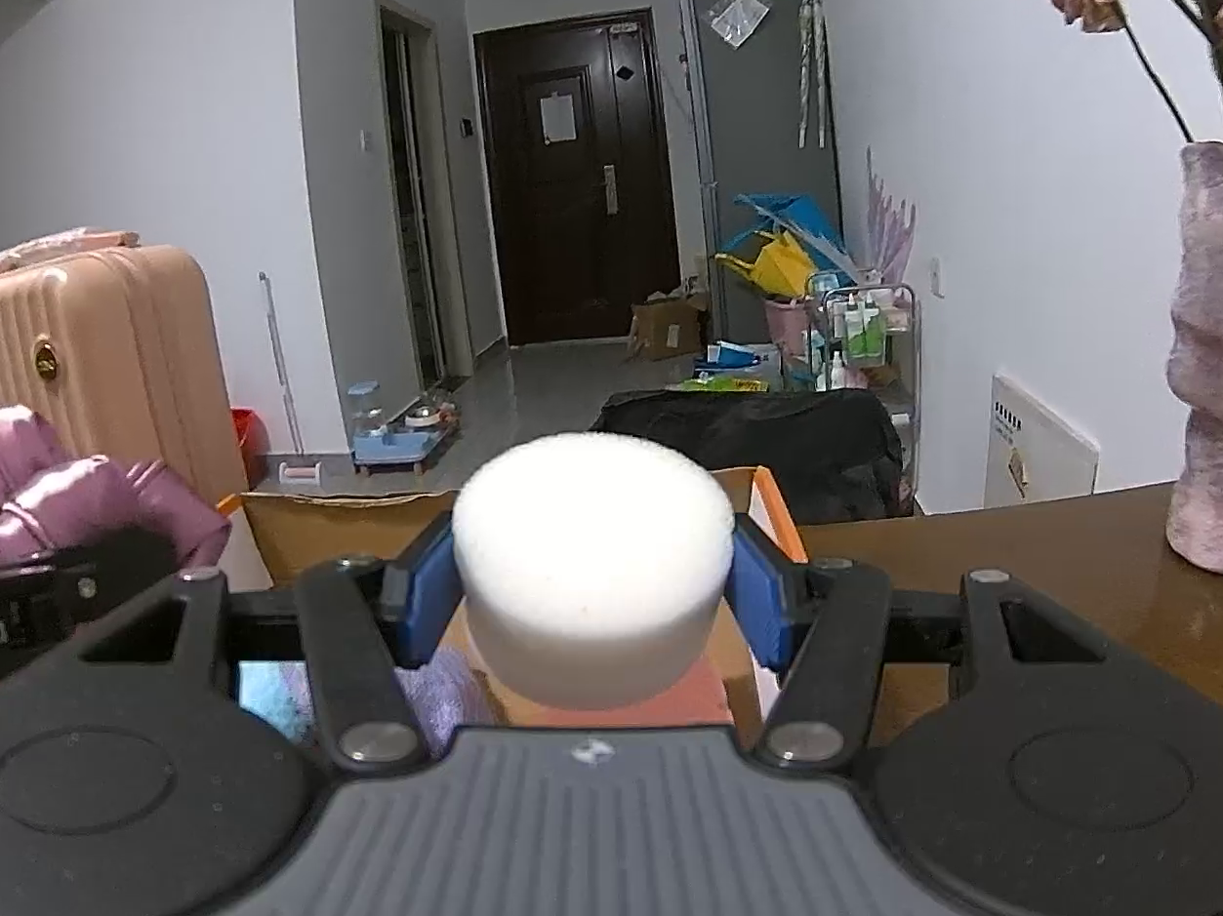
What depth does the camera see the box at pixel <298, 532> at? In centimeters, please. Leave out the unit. 41.5
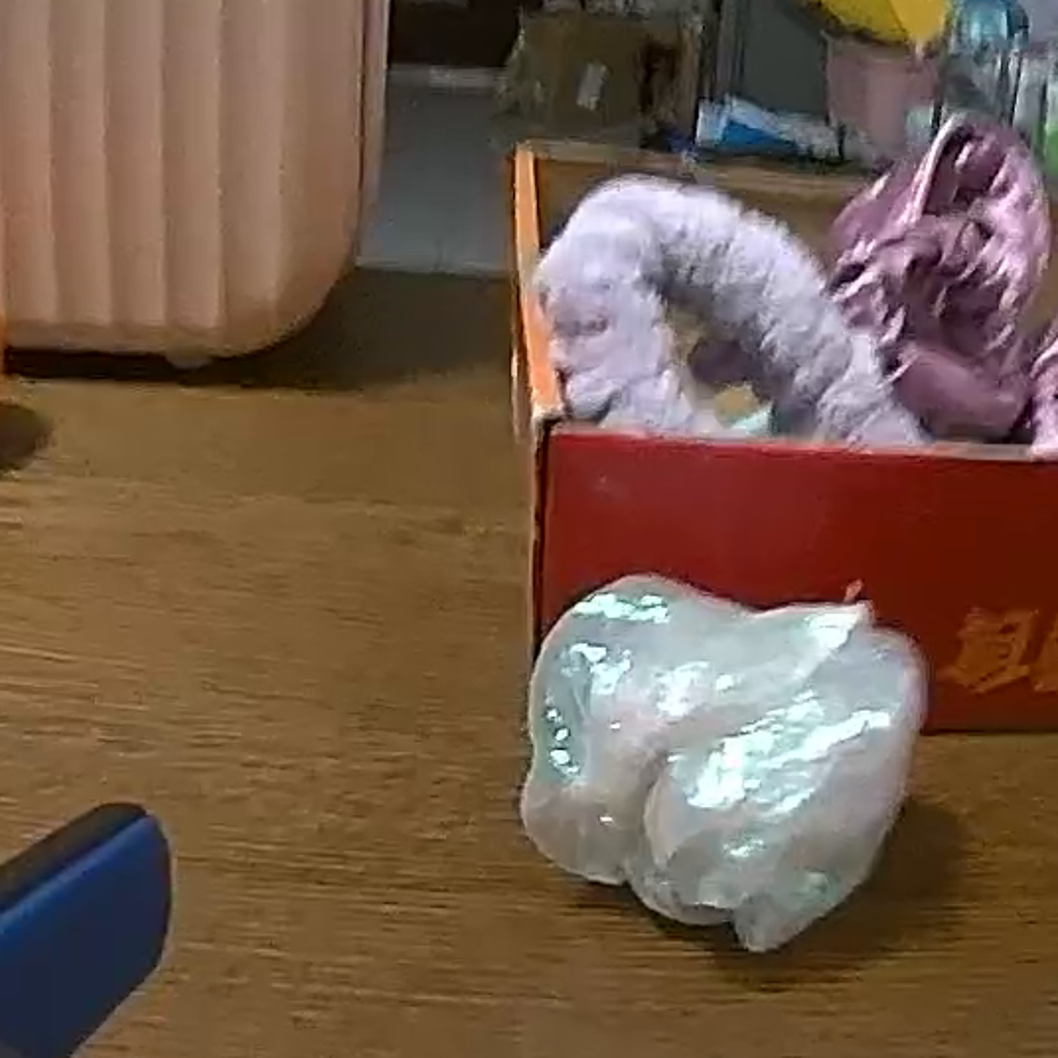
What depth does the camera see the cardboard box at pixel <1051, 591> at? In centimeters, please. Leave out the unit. 29.3
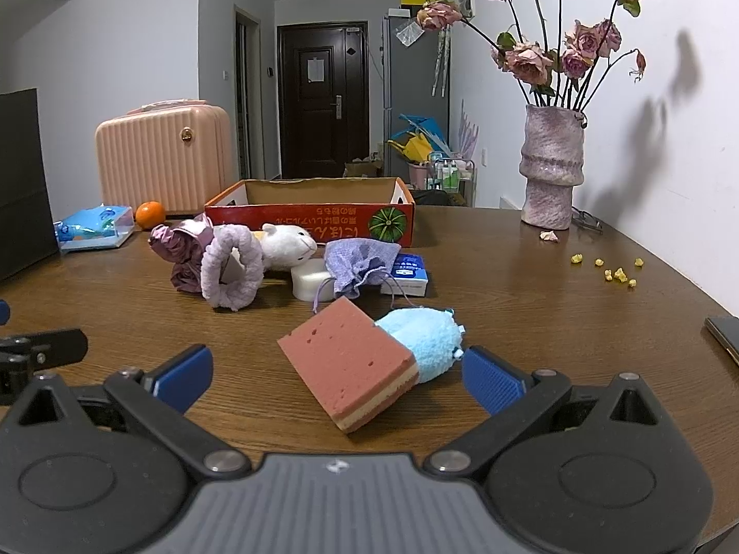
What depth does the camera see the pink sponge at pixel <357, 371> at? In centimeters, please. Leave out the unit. 25.3
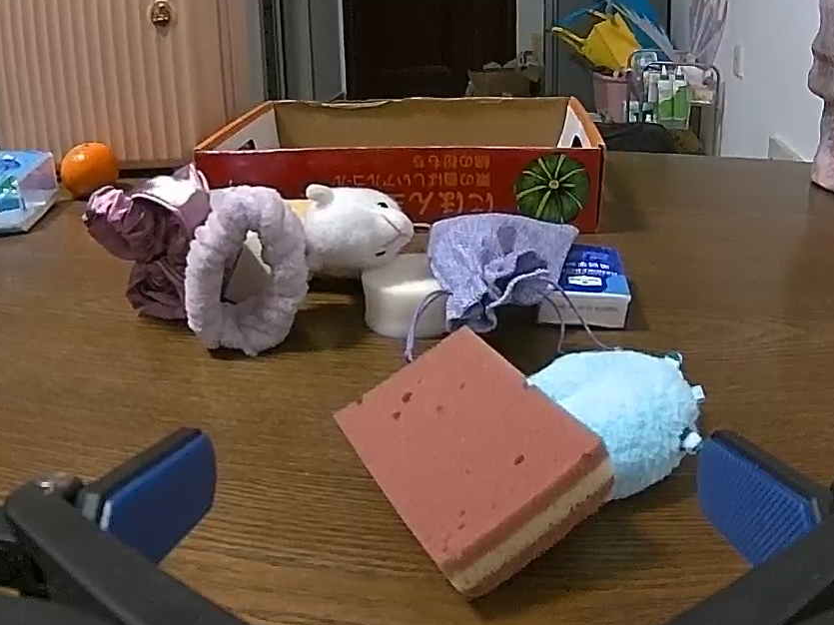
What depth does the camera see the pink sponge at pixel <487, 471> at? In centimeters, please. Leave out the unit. 24.9
